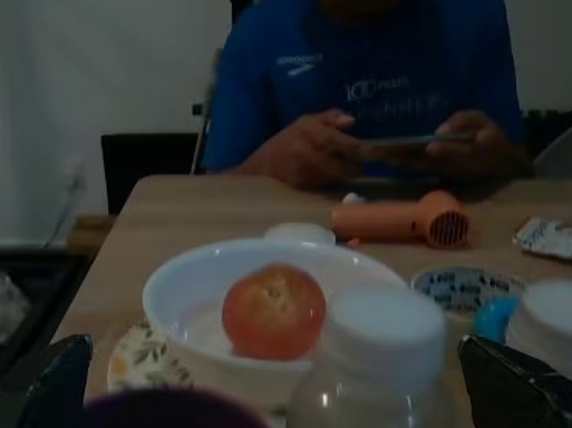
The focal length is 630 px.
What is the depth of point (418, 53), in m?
0.858
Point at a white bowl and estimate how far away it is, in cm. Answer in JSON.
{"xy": [186, 289], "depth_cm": 40.2}
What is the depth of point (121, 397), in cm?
26.3
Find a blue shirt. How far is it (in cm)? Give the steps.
Position in the image: (438, 61)
Opposite edges: (216, 79), (510, 49)
Apparent size = √((510 - 216)² + (79 - 49)²) = 296 px
Physical size ≈ 42.4 cm
Depth = focal length · physical size / apparent size = 630 · 42.4 / 296 = 90.2 cm
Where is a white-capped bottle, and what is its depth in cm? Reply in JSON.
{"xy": [371, 405], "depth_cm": 19.8}
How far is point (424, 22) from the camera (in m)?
0.855
